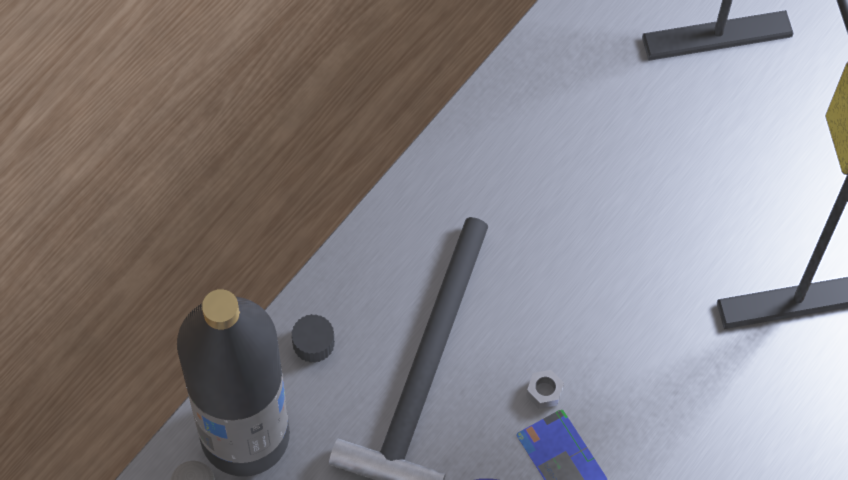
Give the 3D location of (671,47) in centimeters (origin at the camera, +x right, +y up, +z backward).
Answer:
(26.5, 20.6, -216.1)

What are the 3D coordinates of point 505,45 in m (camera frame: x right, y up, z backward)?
(0.088, 0.209, -2.174)

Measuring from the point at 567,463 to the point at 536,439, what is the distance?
3.8 cm

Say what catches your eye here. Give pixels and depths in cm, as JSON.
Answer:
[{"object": "cap", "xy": [313, 338], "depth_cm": 199.7}, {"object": "hammer", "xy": [418, 374], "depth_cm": 198.1}]

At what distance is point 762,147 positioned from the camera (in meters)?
2.124

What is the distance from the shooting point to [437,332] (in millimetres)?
2000

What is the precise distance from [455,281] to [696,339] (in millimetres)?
249

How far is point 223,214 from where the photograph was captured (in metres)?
2.893

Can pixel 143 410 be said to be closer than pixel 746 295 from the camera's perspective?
No

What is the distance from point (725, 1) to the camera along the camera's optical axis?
2.106m

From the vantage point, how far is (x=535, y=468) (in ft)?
6.454

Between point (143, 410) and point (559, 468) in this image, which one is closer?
point (559, 468)

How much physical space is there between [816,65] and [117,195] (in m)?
1.139

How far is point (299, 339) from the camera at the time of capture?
1.997 m

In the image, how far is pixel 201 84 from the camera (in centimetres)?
298.4

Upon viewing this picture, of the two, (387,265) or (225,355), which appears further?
(387,265)

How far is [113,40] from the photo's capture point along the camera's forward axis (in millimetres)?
3015

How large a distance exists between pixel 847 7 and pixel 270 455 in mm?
682
